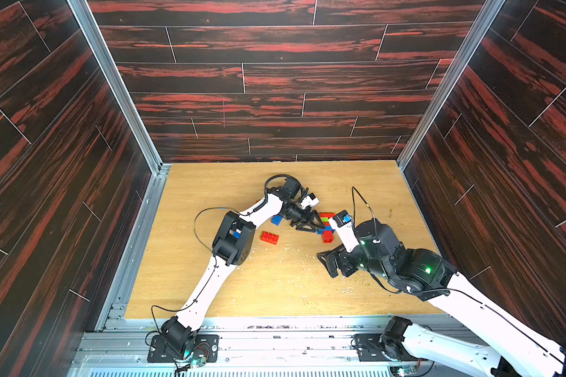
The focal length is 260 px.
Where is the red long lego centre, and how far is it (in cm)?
(266, 236), 96.7 cm
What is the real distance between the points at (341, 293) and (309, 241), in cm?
21.6
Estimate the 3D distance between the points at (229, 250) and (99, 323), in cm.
55.5
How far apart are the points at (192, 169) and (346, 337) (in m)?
0.931
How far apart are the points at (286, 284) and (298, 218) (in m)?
0.235
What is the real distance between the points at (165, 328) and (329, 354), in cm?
46.7
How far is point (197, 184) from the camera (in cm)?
116.8
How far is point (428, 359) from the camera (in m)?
0.598
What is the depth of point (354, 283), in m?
0.879
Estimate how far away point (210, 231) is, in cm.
100.8
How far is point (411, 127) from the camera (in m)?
1.089
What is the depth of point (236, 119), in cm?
104.7
